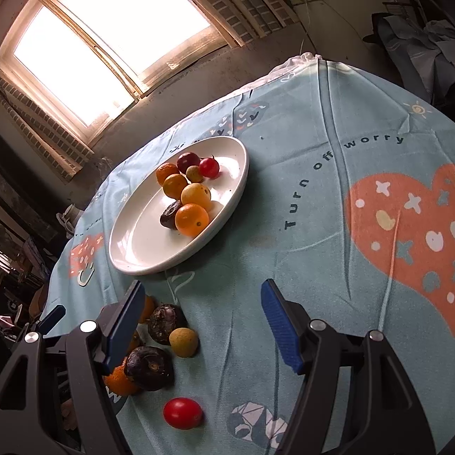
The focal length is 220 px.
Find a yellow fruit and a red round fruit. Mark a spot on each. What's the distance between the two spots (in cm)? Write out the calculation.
Yellow fruit: at (183, 338), depth ≈ 16.4 cm
Red round fruit: at (208, 165), depth ≈ 30.0 cm
Offset in the image plane ≈ 18.6 cm
Depth offset = 30.0 - 16.4 = 13.6 cm
Distance = √(offset in the image plane² + depth offset²) = √(18.6² + 13.6²) = 23.0 cm
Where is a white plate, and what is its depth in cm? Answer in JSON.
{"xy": [142, 247], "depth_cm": 31.6}
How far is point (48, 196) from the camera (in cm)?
139.2
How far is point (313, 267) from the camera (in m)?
0.147
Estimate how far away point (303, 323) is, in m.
0.076
